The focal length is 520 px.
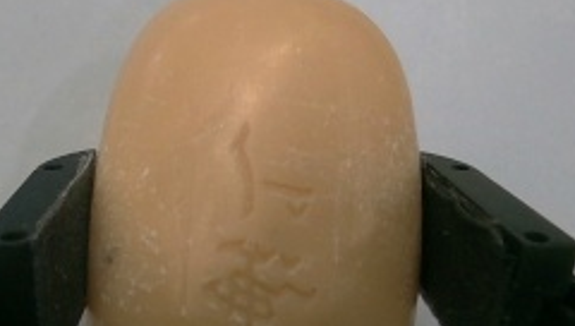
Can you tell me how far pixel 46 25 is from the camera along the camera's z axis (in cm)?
12.4

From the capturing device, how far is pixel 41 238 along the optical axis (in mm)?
70

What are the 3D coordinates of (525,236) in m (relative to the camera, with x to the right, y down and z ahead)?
(0.033, 0.011, 0.078)

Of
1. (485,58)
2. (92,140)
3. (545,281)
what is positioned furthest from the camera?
(485,58)

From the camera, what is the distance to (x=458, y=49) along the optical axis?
0.468ft

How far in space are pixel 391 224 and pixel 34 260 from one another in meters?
0.057

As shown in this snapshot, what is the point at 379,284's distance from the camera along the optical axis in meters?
0.087

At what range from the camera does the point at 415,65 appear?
0.140m

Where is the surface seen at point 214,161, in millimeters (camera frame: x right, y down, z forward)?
(-12, 0, 81)

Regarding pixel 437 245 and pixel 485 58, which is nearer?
pixel 437 245

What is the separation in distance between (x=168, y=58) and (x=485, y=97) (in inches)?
3.42

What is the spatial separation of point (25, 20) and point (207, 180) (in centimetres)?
7.7

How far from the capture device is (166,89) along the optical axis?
0.088 metres

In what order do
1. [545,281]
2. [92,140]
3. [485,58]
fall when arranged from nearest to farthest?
[545,281]
[92,140]
[485,58]

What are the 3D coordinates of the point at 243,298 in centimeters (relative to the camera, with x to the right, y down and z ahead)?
(-0.7, 2.1, 7.8)

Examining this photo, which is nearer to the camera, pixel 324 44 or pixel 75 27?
pixel 324 44

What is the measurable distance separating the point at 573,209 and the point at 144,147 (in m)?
0.111

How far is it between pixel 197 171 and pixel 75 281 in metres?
0.028

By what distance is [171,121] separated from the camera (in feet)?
0.279

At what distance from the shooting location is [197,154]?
0.270 feet

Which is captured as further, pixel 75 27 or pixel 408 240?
pixel 75 27

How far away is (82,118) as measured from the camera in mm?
121
